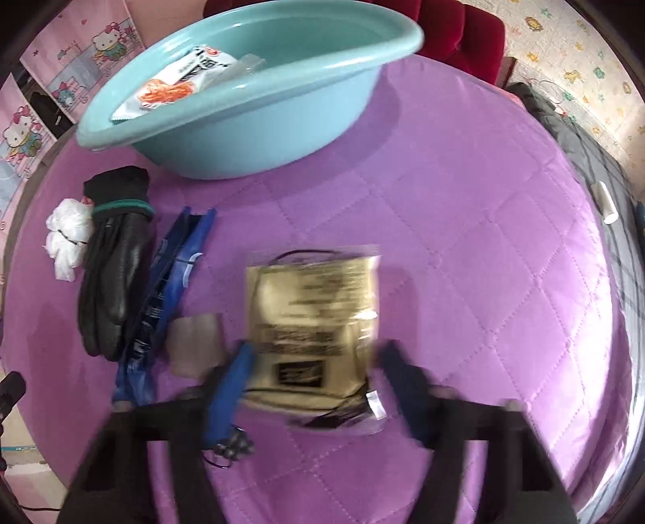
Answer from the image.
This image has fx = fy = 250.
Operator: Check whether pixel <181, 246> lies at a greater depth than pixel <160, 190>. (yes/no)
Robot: no
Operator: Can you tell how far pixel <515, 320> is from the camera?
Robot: 12 cm
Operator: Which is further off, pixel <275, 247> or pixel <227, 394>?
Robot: pixel <275, 247>
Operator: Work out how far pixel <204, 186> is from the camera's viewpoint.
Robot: 17 cm
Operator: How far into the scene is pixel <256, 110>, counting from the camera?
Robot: 9 cm
